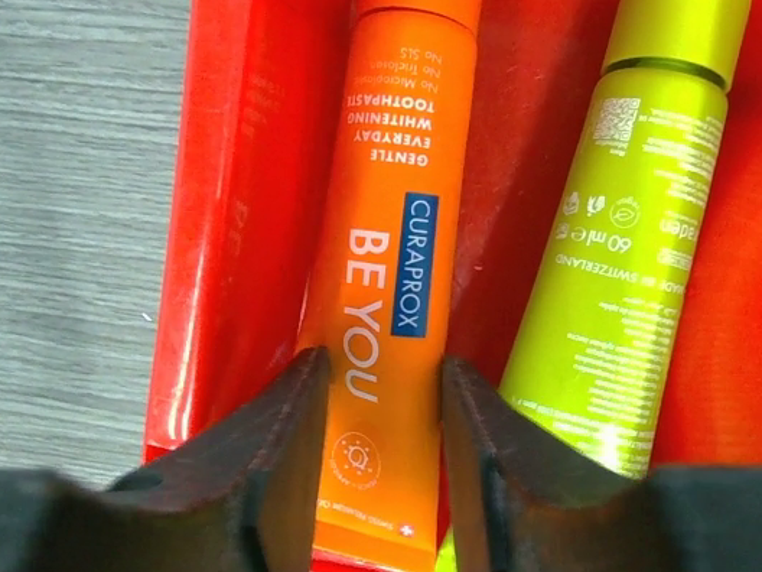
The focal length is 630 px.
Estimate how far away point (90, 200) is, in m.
0.184
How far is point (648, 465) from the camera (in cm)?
15.4
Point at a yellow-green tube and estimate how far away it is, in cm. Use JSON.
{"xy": [583, 374], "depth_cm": 14.3}
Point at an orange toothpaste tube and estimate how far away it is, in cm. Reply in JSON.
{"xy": [380, 279], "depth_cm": 13.3}
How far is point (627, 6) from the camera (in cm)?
14.7
